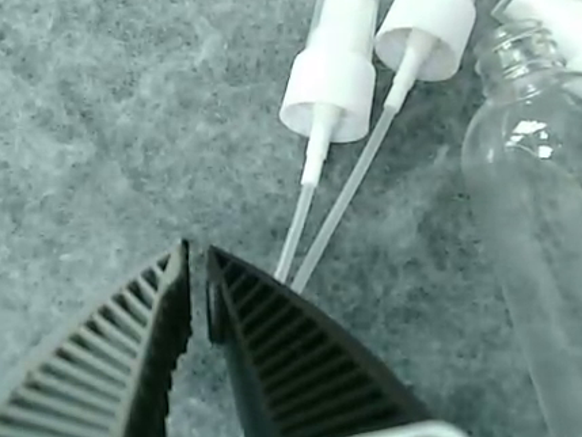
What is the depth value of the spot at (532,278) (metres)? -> 0.144 metres
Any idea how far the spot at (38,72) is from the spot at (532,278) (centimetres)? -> 13.4 centimetres
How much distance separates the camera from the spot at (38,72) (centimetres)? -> 15.9 centimetres
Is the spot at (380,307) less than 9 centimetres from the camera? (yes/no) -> no
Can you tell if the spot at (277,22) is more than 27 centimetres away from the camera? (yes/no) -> no
